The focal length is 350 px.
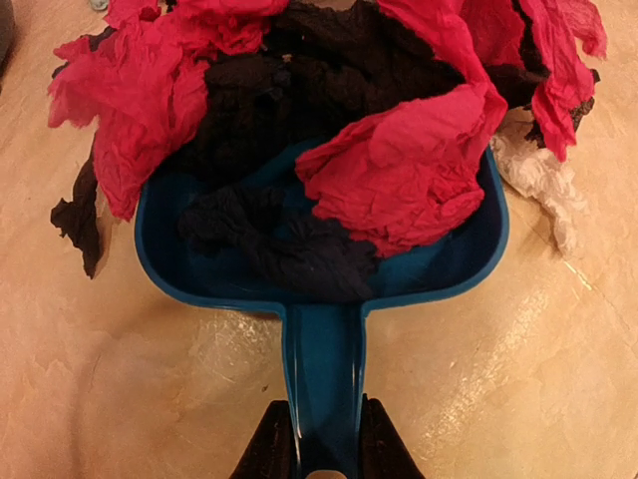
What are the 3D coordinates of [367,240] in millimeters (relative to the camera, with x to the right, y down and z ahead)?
(13, 0, 99)

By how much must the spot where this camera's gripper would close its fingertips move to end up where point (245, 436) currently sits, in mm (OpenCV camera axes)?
(-27, 18, 14)

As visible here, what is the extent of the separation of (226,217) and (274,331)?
0.043m

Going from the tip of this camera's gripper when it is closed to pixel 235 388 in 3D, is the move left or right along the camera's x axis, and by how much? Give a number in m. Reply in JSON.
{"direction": "left", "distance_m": 0.031}

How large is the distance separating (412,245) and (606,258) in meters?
0.098

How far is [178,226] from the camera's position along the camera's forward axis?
0.109m

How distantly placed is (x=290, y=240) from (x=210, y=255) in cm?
3.1

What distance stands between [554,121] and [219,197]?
11.2 cm

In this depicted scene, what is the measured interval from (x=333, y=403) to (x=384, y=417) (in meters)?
0.014

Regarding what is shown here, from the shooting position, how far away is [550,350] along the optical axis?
0.110 m

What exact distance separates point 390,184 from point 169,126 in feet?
0.203

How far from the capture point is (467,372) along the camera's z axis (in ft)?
0.363

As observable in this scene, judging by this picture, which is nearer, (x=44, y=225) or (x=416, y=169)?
(x=416, y=169)

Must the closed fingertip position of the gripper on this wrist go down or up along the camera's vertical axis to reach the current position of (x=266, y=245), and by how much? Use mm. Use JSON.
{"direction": "up", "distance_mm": 49}

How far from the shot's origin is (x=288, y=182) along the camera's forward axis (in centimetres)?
11.6

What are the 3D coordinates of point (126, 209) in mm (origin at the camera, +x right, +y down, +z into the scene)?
(-61, -10, 100)

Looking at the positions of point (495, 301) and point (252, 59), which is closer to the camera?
point (252, 59)

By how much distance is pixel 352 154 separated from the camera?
0.090 metres

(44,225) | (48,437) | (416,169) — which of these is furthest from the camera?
(44,225)

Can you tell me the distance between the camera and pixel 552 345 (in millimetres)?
110

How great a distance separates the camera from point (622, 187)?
0.126 m

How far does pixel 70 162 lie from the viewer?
0.477ft

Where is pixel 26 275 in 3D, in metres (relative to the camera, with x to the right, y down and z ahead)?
(-0.143, 0.017, 0.129)

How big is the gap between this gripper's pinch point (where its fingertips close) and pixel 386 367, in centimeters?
2.9

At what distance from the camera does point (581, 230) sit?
0.122m

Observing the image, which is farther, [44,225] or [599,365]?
[44,225]

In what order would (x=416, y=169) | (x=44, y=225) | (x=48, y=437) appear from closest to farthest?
(x=416, y=169) < (x=48, y=437) < (x=44, y=225)
